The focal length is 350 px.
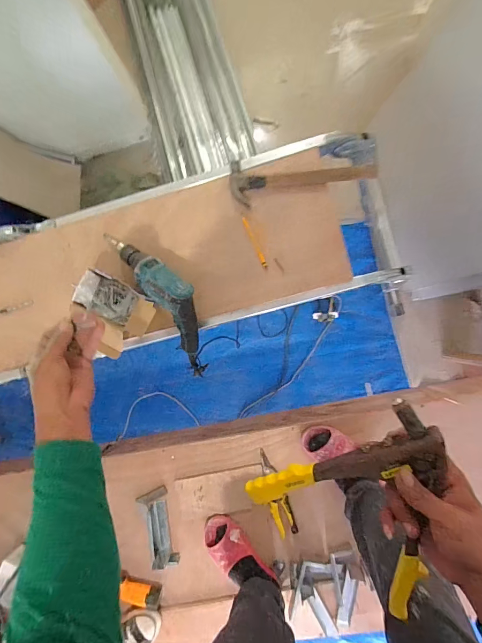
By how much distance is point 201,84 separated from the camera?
172.8cm

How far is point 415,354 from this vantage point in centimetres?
178.2

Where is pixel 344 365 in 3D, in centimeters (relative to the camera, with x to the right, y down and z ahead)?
(52.4, 22.1, 177.1)

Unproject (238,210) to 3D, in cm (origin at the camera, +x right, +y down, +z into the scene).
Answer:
(-0.7, -25.3, 80.0)

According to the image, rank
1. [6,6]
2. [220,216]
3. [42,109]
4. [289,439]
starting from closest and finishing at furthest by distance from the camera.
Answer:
[220,216], [289,439], [6,6], [42,109]

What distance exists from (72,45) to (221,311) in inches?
59.60

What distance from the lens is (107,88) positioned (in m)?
1.678

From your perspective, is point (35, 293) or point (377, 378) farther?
point (377, 378)

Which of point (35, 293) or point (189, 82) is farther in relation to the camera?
point (189, 82)

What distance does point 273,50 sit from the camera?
1.814m

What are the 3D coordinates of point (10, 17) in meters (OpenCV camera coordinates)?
(-0.867, -1.141, 1.318)

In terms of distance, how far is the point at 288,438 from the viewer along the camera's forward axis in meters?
1.051

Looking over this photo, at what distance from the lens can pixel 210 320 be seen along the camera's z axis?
0.814m

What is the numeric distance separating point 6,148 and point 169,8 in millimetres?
1107

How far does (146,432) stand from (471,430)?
1.363m

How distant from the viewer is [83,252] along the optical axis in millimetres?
827

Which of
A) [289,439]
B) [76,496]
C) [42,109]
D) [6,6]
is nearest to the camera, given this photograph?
[76,496]

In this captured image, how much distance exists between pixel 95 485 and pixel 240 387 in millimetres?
1385

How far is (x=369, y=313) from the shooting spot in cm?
169.3

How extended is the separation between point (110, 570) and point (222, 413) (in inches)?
56.28

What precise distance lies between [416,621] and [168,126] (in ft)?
6.587

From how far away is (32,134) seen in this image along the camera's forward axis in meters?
1.583
